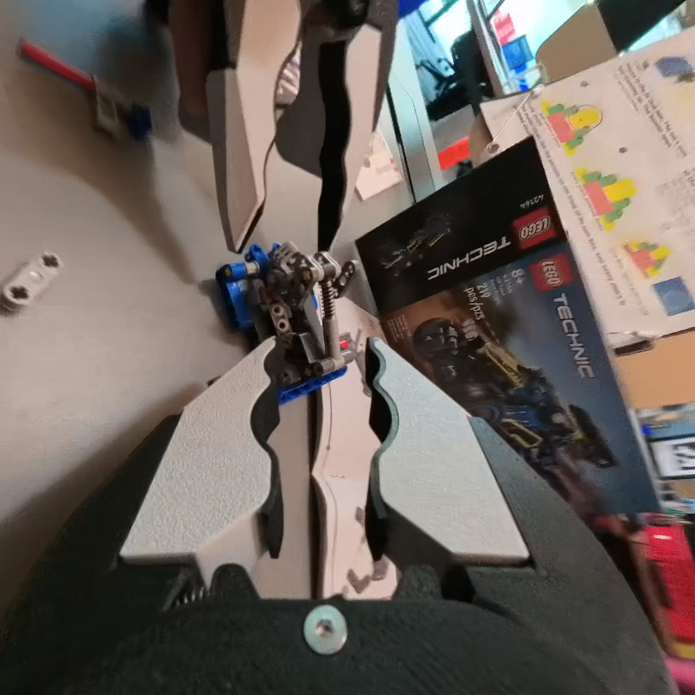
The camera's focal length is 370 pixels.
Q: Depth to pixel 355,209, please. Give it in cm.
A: about 34.8cm
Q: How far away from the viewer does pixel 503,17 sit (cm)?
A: about 474.4cm
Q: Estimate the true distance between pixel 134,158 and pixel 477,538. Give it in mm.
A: about 204mm
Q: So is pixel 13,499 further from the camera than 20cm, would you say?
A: no
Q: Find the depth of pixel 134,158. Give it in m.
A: about 0.172m
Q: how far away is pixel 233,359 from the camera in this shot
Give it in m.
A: about 0.183m
